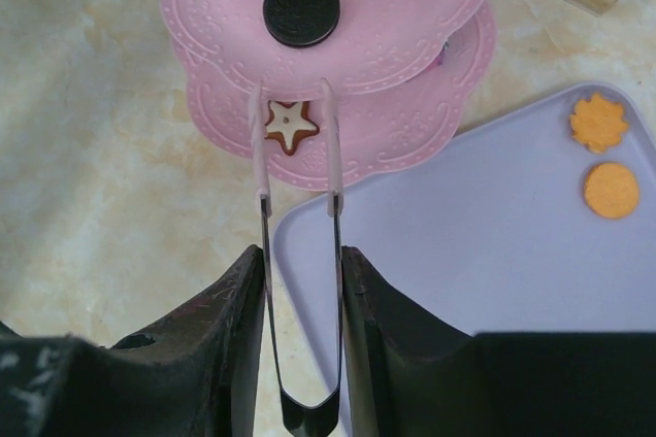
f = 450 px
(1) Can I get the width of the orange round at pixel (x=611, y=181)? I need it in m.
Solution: About 0.042 metres, judging by the image.
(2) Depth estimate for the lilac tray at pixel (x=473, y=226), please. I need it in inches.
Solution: Maybe 14.0 inches.
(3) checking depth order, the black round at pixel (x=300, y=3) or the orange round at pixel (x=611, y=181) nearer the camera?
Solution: The black round is closer.
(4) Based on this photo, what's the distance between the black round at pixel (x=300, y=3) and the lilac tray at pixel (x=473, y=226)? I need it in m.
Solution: About 0.214 metres.
